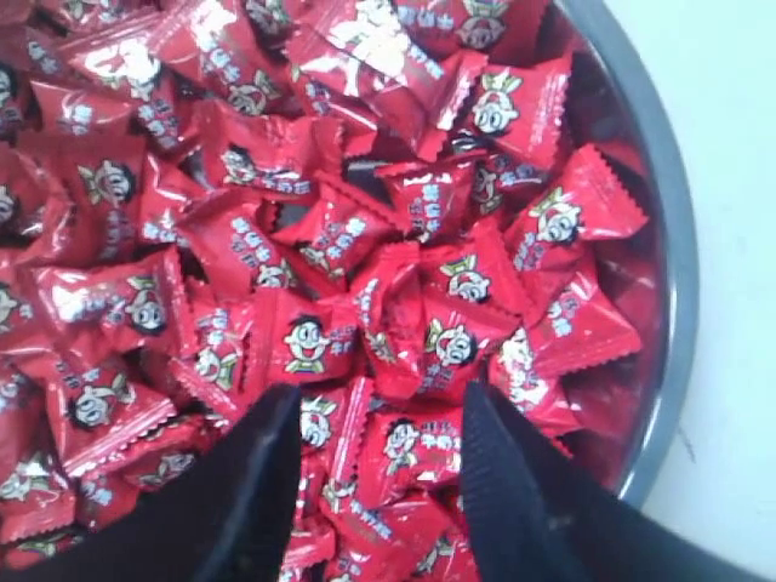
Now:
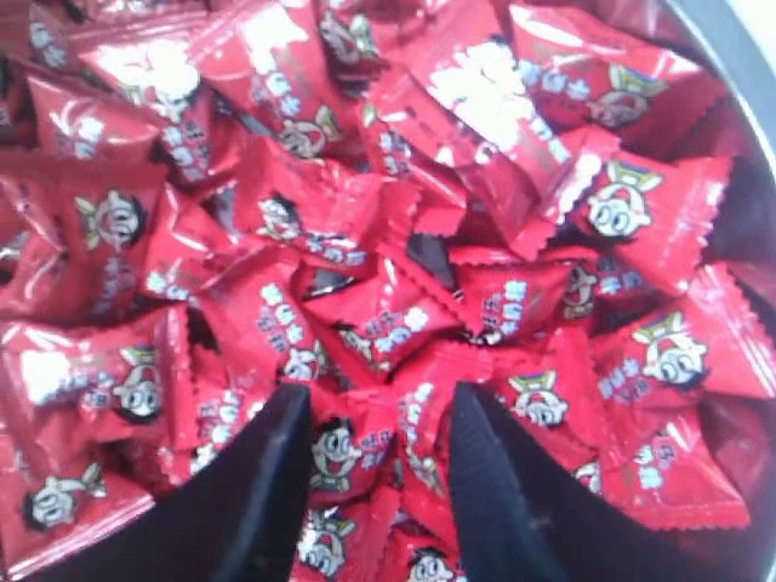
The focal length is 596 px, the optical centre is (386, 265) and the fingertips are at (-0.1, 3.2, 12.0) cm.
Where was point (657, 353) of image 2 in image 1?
[545, 221]
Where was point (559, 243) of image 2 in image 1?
[455, 146]
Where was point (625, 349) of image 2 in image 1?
[524, 226]
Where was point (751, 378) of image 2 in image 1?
[614, 223]
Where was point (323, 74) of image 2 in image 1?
[253, 45]
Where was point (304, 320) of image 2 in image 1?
[271, 244]
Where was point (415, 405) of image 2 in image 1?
[366, 296]
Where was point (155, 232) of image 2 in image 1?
[144, 191]
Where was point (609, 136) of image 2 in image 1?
[479, 55]
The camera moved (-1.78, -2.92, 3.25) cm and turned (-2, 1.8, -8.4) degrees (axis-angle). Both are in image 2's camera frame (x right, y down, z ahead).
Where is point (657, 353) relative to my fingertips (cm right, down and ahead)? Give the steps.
Match in image 1: (545, 221)
Lens distortion: small
Without the rotation = (545, 221) rotated by (2, -1.8, 8.4) degrees = (532, 223)
Parallax in y = 223 - 353 = -130 px
Pixels from centre = 223 - 265 = -42 px
Depth = (focal length * move down - pixels from centre * move ahead) / parallax = (596 * (-2.92) - (-42) * 3.25) / (-130) = (-1740.32 - (-136.5)) / (-130) = -1603.82 / (-130) = 12.3 cm
Right of the camera = (x - centre x) * depth / focal length = (657 - 386) * 12.3 / 596 = 5.6 cm
Down from the camera = (y - centre y) * depth / focal length = (353 - 265) * 12.3 / 596 = 1.8 cm
From the fingertips = (right, down, depth) - fingertips = (5.6, 1.8, 12.3) - (-0.1, 3.2, 12.0) = (5.7, -1.4, 0.3) cm
Would the fingertips close on that exact spot? no
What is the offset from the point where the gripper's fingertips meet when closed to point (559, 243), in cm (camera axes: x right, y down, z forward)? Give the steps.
Match in image 1: (455, 146)
Lens distortion: small
Without the rotation = (455, 146) rotated by (2, -1.8, 8.4) degrees = (455, 135)
Parallax in y = 135 - 243 = -108 px
Pixels from centre = 135 - 265 = -130 px
Depth = (focal length * move down - pixels from centre * move ahead) / parallax = (596 * (-2.92) - (-130) * 3.25) / (-108) = (-1740.32 - (-422.5)) / (-108) = -1317.82 / (-108) = 12.2 cm
Right of the camera = (x - centre x) * depth / focal length = (559 - 386) * 12.2 / 596 = 3.5 cm
Down from the camera = (y - centre y) * depth / focal length = (243 - 265) * 12.2 / 596 = -0.5 cm
From the fingertips = (right, down, depth) - fingertips = (3.5, -0.5, 12.2) - (-0.1, 3.2, 12.0) = (3.6, -3.7, 0.2) cm
Would the fingertips close on that exact spot? no
